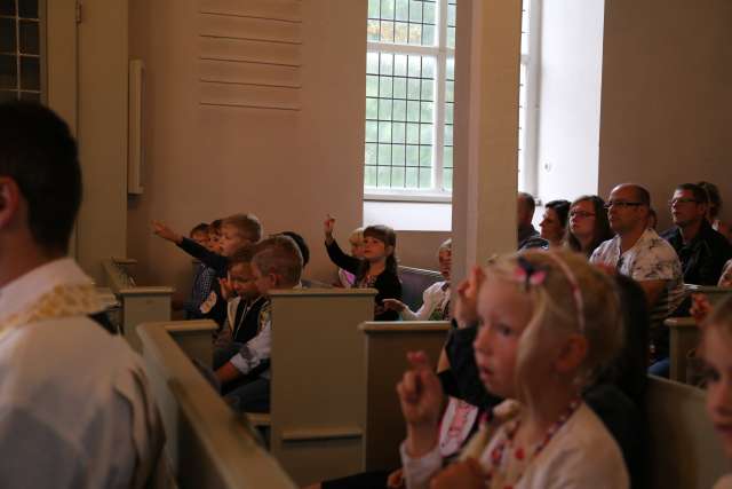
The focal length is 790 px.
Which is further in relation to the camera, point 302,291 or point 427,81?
point 427,81

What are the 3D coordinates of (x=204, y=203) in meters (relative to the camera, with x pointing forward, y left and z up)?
(7.06, 1.45, 0.37)

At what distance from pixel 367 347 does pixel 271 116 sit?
4414 millimetres

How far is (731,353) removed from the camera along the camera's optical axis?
1.09 m

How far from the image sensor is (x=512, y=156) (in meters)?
3.71

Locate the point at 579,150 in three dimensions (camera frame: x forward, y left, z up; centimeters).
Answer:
(853, -231, 102)

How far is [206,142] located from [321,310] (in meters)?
3.72

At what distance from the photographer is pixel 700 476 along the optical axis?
190 centimetres

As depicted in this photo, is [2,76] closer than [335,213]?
Yes

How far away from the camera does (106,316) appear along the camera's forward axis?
5.10 feet

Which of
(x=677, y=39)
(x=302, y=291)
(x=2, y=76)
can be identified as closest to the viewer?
(x=302, y=291)

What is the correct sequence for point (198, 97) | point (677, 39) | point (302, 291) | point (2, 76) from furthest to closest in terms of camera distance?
point (677, 39) > point (198, 97) > point (2, 76) > point (302, 291)

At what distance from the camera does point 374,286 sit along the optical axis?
5203mm

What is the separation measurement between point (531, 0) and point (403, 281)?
428 centimetres

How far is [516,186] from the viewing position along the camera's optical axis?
3.71 m

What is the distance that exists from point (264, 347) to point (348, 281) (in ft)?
9.25

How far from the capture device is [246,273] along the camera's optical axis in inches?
163

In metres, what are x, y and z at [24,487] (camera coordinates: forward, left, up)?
(1.21, 0.53, -0.37)

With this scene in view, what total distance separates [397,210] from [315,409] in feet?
15.7

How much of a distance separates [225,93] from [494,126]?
395cm

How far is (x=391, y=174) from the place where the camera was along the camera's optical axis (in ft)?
29.0

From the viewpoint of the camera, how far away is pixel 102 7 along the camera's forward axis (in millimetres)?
6277

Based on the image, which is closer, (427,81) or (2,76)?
(2,76)
